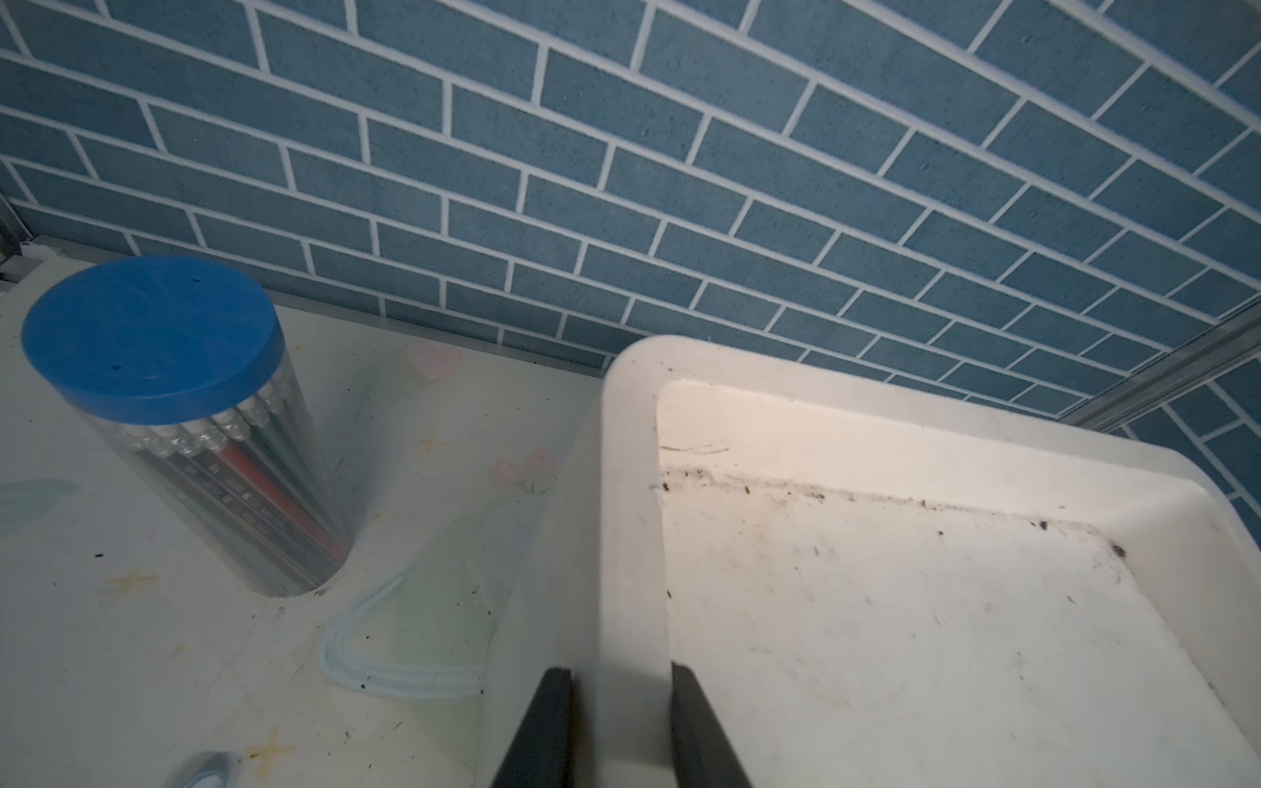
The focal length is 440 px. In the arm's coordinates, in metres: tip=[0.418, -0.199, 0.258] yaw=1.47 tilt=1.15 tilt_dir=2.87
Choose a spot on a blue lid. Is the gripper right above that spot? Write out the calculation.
Blue lid: pixel (155, 340)
Spot straight below the gripper: (616, 672)
Error right in the image ≈ -0.153 m
Error up in the image ≈ 0.099 m
Image right, in the arm's axes = (cos(yaw), sin(yaw)) = (cos(1.47), sin(1.47)) = (0.101, 0.995)
Image up, in the arm's axes = (-sin(yaw), cos(yaw)) = (-0.995, 0.101)
Move = error right × image right + error up × image up = -0.153 × (0.101, 0.995) + 0.099 × (-0.995, 0.101) = (-0.114, -0.142) m
New position = tip + move = (0.418, -0.199) + (-0.114, -0.142) = (0.304, -0.341) m
Length of the move = √((-0.114)² + (-0.142)²) = 0.182 m
Lined up (within 0.02 m)? 0.182 ≥ 0.02, so no
